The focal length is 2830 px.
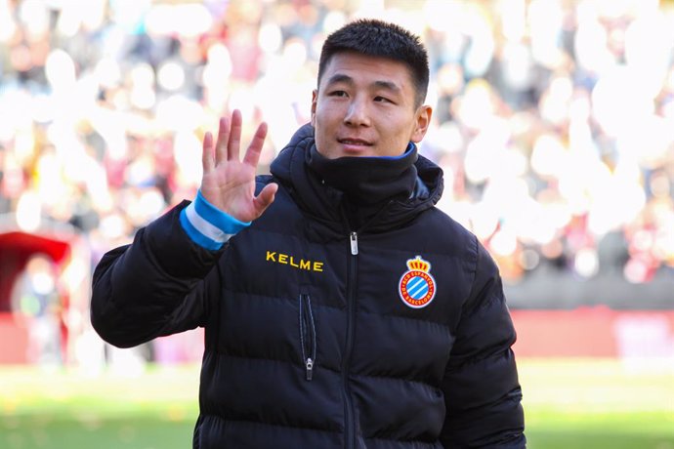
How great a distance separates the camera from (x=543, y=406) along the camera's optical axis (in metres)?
28.6

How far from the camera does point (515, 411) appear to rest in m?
7.18

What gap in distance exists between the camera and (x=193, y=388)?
3150cm

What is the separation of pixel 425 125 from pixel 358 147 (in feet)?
2.51

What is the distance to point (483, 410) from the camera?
7.11 metres

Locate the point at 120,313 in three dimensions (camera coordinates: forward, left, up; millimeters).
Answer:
(6105, 467, -193)

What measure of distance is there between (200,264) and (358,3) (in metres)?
42.2

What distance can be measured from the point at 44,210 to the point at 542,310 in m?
7.21

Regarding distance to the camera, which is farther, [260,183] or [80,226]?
[80,226]

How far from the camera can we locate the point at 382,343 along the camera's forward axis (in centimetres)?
657

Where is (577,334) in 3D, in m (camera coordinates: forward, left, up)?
(38.78, -3.30, -1.51)

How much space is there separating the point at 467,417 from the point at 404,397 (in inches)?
23.4

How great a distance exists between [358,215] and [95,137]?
36.0 meters

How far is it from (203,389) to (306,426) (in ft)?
1.17

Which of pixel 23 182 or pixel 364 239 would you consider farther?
pixel 23 182

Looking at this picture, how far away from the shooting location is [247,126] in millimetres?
42594

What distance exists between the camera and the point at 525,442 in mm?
7246

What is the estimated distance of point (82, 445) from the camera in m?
22.1

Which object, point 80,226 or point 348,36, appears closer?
point 348,36

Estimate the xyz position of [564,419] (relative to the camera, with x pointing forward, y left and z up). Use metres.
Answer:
(26.59, -2.14, -1.83)

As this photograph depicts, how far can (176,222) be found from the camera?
6102 mm
